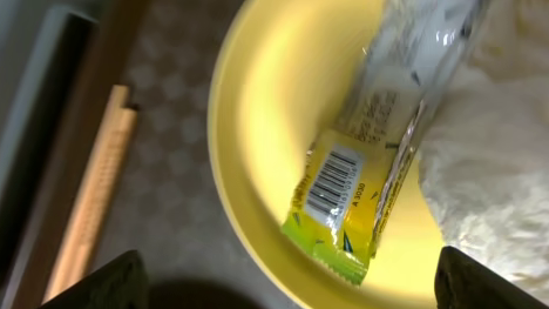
**Of point (427,62) and point (198,193), which one is farther from the camera?**
Point (198,193).

**How far from the camera would you say point (55,271) is?**
0.203 metres.

**Report the point-to-point distance between point (55,271) and point (409,60).**
0.202 metres.

